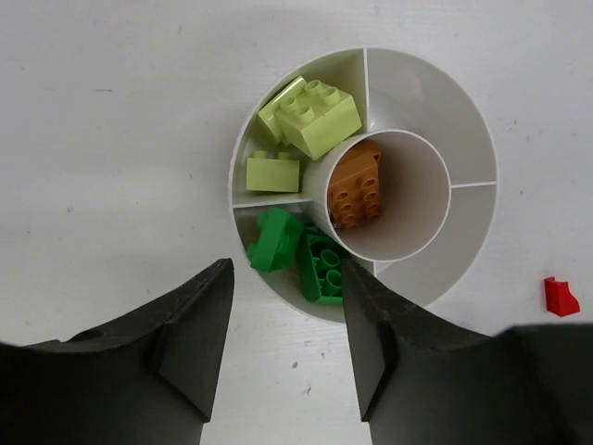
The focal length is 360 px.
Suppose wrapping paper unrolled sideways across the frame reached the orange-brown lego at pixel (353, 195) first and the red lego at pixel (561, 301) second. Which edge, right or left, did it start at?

left

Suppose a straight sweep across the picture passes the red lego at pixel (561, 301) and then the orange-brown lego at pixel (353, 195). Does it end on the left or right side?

left

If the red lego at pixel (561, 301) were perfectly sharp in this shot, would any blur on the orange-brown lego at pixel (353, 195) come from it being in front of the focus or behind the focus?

in front of the focus

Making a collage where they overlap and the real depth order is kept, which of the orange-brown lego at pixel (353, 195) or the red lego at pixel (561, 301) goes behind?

the red lego

